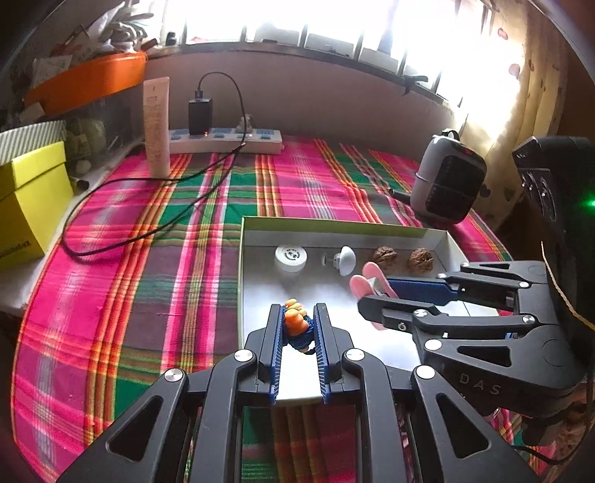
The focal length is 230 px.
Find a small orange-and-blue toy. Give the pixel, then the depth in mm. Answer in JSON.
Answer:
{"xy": [296, 322], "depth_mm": 111}

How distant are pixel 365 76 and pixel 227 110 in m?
0.348

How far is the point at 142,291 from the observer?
159 millimetres

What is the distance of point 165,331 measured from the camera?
14.3 cm

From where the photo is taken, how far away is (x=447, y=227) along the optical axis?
0.319 metres

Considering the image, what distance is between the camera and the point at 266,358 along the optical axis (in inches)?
3.01

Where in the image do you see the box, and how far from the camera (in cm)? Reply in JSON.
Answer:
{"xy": [335, 224], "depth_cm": 21.0}

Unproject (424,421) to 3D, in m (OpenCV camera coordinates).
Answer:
(0.038, 0.050, 0.046)

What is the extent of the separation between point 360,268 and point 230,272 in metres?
0.121

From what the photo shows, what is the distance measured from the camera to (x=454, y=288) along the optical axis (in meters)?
0.123

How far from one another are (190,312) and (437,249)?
0.283 m

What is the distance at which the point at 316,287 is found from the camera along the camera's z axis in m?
0.195

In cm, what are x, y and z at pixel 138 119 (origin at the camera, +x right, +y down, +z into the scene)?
(-37.1, -30.9, 37.0)

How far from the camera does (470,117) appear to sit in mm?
474

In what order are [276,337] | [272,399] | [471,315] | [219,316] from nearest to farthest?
[272,399] < [276,337] < [219,316] < [471,315]

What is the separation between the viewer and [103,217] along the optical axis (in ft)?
0.669

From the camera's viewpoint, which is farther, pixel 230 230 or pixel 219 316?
pixel 230 230

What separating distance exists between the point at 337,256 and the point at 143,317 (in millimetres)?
170
